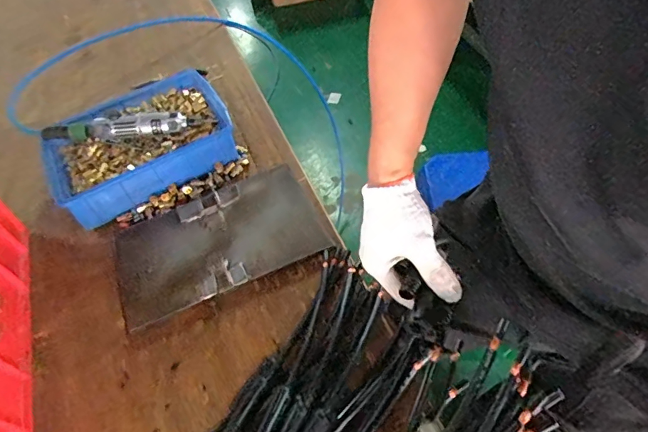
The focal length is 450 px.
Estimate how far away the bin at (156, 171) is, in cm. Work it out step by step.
Edges: (50, 194), (226, 105)
Actual size: about 33.9 cm
Size in the image = sqrt((226 - 50)^2 + (194 - 105)^2) = 197 px
Distance from the camera = focal length * actual size / size in the image = 450 * 33.9 / 197 = 77.4 cm
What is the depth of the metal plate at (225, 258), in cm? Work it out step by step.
Edges: (118, 294), (320, 206)
Actual size: about 33.0 cm
Size in the image = sqrt((320 - 118)^2 + (294 - 206)^2) = 220 px
Distance from the camera = focal length * actual size / size in the image = 450 * 33.0 / 220 = 67.5 cm
